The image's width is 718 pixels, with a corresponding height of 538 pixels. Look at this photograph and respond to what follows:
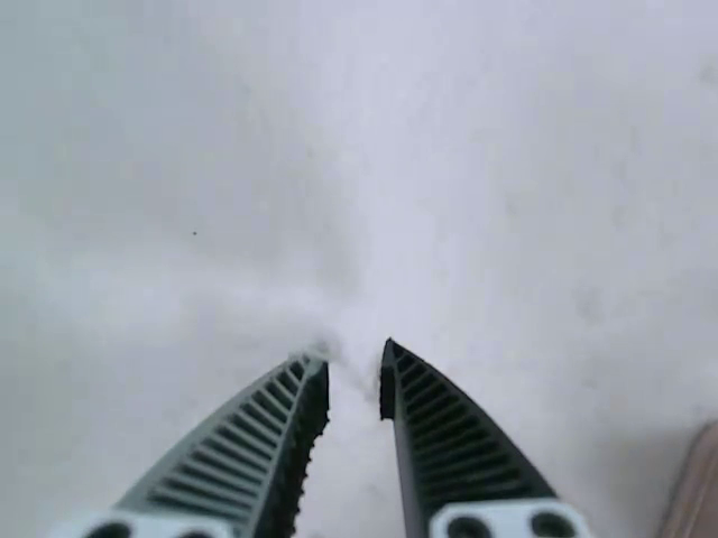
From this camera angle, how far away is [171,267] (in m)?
0.16

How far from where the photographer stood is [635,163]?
15.2 centimetres

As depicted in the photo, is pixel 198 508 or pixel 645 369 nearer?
pixel 198 508

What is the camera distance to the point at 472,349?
168mm

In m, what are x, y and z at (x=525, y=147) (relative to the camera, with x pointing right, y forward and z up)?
(0.052, 0.149, 0.034)

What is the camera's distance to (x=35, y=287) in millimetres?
158

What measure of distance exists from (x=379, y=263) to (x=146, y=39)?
0.09m

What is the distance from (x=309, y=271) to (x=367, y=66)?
0.204ft

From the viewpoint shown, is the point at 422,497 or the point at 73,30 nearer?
the point at 422,497

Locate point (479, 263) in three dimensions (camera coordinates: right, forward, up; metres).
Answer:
(0.041, 0.159, 0.000)

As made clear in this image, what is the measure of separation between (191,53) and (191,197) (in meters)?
0.04

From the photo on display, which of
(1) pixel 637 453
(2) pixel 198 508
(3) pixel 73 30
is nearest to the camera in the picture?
(2) pixel 198 508

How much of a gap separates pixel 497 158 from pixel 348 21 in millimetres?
57

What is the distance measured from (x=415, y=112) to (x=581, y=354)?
0.316 ft

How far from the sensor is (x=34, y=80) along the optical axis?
14.1 centimetres

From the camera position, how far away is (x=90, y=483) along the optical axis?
179 mm

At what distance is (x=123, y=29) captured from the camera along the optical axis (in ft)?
0.45

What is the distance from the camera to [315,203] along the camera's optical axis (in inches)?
6.00

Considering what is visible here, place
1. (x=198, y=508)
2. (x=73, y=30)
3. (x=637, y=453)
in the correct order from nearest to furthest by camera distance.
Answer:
(x=198, y=508) → (x=73, y=30) → (x=637, y=453)

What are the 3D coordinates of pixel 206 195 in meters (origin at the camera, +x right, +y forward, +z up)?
(-0.041, 0.151, 0.020)

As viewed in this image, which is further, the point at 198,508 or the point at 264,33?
the point at 264,33

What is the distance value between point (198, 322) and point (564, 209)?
0.12m

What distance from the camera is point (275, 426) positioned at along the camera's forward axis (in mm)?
104
